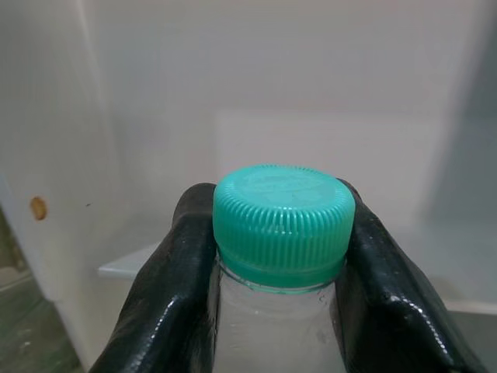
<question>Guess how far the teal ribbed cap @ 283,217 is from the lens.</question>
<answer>5.9 centimeters, roughly.</answer>
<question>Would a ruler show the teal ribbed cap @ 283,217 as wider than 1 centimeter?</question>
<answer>Yes.</answer>
